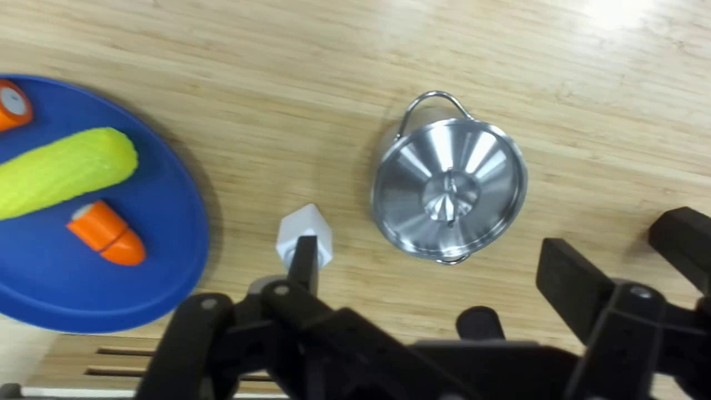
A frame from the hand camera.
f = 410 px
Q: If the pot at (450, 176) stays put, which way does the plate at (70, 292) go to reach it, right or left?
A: right
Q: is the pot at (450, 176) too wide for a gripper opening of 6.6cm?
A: yes
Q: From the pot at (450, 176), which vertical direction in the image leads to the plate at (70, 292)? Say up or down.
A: down
